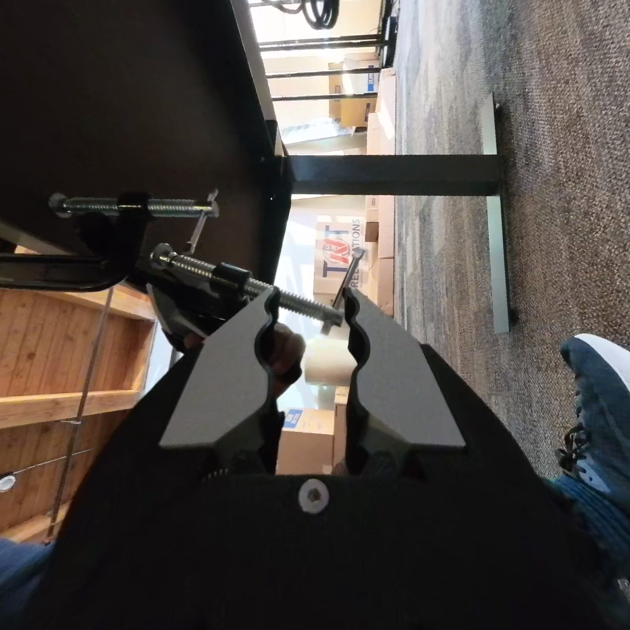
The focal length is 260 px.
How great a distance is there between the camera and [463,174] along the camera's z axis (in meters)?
0.74

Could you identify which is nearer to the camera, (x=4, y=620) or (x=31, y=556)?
(x=4, y=620)

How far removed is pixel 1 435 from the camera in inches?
94.21

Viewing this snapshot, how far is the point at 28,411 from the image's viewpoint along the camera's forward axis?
2.35m

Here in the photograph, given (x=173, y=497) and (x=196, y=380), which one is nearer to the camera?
(x=173, y=497)

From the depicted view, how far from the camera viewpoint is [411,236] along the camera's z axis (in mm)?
1741

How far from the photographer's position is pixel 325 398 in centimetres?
353.2

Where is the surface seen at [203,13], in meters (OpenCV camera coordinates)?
(-0.165, -0.446, 0.392)

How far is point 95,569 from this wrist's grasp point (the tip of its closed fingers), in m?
0.13

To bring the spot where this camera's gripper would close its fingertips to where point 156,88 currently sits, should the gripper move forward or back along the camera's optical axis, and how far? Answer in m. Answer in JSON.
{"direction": "forward", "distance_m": 0.166}

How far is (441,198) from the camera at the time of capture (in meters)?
1.22

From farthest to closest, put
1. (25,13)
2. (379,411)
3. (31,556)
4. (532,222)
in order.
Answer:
1. (532,222)
2. (31,556)
3. (25,13)
4. (379,411)

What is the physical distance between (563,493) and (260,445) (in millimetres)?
431

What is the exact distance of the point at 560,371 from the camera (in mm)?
533

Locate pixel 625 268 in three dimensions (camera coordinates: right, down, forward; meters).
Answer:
(0.492, -0.074, 0.419)

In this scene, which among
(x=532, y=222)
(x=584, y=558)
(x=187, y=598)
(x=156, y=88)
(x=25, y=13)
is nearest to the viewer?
(x=187, y=598)

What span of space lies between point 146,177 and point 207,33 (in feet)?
0.98

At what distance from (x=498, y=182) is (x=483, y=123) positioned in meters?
0.25

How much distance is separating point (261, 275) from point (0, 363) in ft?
10.41

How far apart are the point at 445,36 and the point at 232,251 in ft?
5.19

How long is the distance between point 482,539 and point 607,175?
2.240 ft

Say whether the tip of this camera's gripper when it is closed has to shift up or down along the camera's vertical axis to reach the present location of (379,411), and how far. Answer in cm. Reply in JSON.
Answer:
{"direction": "down", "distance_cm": 4.1}

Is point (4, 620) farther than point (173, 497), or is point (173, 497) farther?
point (4, 620)

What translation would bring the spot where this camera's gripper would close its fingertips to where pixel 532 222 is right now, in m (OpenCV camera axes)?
(0.521, -0.206, 0.479)

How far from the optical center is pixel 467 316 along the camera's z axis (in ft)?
3.05

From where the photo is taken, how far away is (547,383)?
56.6 cm

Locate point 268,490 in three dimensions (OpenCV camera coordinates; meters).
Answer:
(-0.009, 0.034, 0.051)
